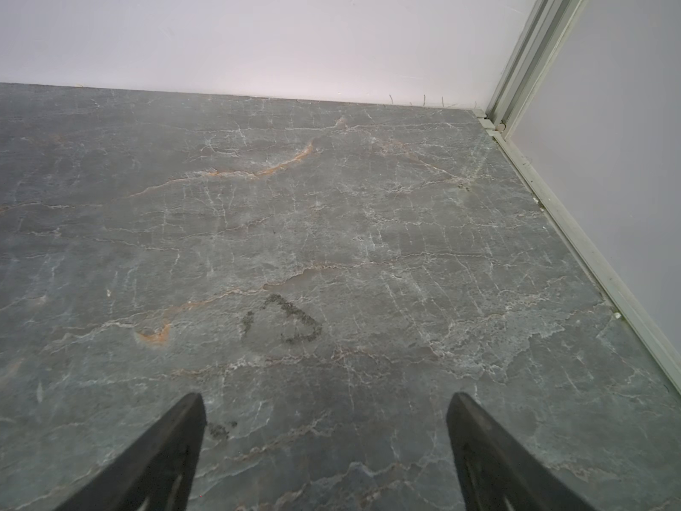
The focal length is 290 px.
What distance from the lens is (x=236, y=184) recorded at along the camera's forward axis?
25.8 cm

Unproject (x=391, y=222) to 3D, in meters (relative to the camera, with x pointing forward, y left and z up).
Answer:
(0.250, -0.043, 0.027)

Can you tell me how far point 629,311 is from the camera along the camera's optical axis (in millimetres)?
222

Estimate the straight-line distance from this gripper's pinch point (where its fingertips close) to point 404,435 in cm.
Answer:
7.9

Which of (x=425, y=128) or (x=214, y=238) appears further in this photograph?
(x=425, y=128)

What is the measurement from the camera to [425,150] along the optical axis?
326 mm

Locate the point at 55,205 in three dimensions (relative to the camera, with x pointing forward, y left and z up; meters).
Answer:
(0.221, 0.236, 0.039)

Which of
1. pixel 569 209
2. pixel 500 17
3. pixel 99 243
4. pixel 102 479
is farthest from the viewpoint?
pixel 500 17

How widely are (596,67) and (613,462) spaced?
0.32 m

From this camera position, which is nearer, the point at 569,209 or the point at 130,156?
the point at 130,156

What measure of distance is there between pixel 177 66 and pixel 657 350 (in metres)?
0.51

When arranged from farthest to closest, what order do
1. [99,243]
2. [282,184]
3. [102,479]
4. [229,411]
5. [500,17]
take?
[500,17], [282,184], [99,243], [229,411], [102,479]

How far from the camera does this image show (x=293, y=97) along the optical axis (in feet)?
1.21

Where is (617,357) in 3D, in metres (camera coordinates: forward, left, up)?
(0.197, -0.177, -0.061)

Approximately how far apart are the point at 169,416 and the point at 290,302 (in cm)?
11.7

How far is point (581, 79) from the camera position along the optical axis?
0.30 m

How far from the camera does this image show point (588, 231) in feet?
0.95

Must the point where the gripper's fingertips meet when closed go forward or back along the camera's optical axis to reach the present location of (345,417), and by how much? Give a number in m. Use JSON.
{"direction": "forward", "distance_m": 0.059}

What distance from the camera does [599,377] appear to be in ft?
0.61

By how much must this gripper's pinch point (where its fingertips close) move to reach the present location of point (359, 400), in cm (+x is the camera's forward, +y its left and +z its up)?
(6.5, -1.5, -2.6)

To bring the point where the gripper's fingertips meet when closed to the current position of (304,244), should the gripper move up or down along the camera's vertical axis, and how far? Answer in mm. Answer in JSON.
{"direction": "up", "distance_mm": 57}

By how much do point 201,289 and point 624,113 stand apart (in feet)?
1.25

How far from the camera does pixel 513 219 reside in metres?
0.27

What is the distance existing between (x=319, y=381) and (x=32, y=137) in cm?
36.7

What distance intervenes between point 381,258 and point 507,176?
0.18 metres

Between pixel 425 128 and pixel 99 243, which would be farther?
pixel 425 128

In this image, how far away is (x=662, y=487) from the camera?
0.15 m
